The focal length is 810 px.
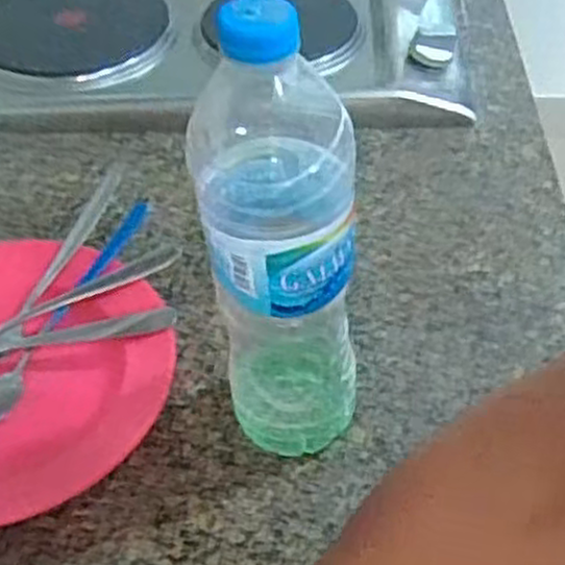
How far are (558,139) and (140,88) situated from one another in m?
1.57

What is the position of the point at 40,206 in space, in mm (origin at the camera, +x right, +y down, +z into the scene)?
(-187, -57, 659)

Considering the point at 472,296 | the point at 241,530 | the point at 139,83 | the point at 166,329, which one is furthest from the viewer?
the point at 139,83

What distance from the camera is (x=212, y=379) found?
53.9 cm

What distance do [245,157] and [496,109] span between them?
1.461 feet

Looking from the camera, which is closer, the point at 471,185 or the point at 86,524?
the point at 86,524

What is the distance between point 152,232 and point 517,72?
37.4 cm

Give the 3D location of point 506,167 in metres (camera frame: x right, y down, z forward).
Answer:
(0.188, -0.096, 0.675)

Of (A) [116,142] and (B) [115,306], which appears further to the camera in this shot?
(A) [116,142]

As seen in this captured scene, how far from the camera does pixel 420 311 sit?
575 mm

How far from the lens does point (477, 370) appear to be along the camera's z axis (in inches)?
21.01

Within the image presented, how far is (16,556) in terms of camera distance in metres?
0.46

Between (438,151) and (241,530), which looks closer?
(241,530)

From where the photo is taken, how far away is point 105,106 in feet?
2.38

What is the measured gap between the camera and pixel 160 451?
50.5 centimetres

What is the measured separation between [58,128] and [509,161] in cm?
38.0

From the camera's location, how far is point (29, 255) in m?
0.58

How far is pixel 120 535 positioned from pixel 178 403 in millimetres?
95

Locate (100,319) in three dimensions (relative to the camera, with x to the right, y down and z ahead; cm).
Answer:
(-11.9, 2.5, 54.5)

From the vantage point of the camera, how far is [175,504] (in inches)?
18.83

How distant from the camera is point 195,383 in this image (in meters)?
0.54

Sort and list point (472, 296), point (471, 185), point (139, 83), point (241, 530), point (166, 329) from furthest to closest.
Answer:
point (139, 83) > point (471, 185) > point (472, 296) > point (166, 329) > point (241, 530)

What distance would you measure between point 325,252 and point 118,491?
213 millimetres
